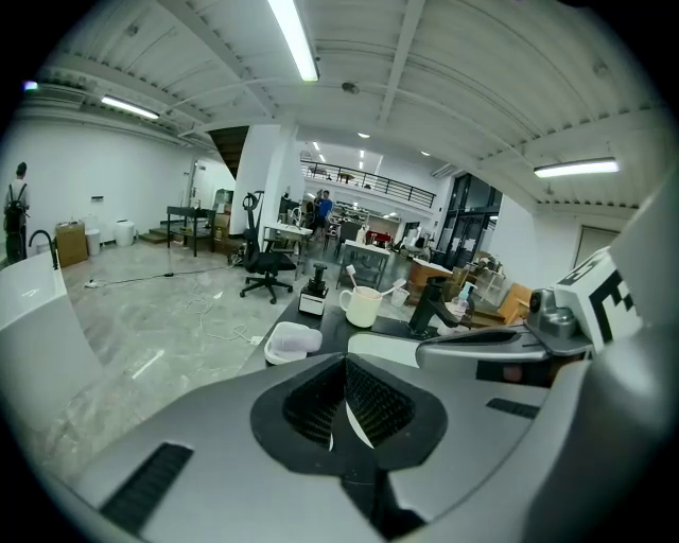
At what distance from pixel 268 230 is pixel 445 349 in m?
2.859

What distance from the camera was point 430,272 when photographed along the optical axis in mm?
2380

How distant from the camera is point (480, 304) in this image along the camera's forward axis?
2.863m

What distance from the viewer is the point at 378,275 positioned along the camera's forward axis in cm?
277.1

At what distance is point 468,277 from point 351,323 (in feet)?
15.640

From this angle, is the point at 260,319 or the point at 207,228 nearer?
the point at 260,319

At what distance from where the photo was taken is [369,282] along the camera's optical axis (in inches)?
109.23

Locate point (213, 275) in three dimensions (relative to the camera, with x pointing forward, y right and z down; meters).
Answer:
(1.932, -1.842, -0.006)

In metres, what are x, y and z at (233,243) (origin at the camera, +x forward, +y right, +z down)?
(2.737, -2.113, -0.628)

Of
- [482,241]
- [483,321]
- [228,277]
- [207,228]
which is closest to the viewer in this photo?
[228,277]

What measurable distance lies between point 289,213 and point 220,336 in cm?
240.9

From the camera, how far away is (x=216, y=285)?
1.726 meters

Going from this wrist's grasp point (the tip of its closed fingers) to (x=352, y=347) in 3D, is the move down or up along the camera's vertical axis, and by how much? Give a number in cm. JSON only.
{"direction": "down", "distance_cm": 12.4}

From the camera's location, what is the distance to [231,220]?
2.745 m

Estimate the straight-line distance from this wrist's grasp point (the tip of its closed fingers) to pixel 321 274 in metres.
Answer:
0.327

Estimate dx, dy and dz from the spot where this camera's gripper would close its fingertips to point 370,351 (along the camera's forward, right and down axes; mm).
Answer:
(297, 68, 153)

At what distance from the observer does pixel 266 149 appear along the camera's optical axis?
8.671ft

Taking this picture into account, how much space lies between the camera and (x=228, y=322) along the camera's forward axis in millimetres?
1239

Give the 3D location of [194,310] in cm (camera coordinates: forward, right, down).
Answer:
(121.2, -143.6, 33.7)

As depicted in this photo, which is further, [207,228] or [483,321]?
[207,228]

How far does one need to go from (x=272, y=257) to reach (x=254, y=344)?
0.943 meters

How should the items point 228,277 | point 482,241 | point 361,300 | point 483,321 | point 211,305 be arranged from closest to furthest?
point 361,300 < point 211,305 < point 228,277 < point 483,321 < point 482,241

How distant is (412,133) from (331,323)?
3.141 m

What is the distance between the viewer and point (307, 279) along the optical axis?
8.697ft

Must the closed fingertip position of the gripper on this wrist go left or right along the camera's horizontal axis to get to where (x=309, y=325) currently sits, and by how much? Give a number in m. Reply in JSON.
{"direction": "left", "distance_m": 0.093}

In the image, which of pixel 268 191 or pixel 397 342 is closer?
pixel 397 342

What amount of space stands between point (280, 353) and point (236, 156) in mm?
5078
